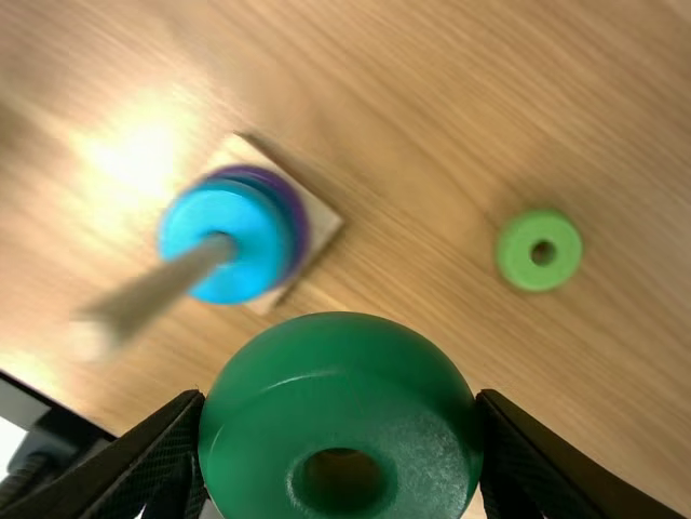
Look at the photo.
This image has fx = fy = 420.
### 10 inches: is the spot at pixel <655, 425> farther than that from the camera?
Yes

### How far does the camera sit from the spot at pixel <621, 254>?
11.2 inches

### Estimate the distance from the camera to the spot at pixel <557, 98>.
10.2 inches

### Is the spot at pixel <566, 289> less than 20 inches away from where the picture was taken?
Yes

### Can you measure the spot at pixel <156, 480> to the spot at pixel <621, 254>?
12.3 inches

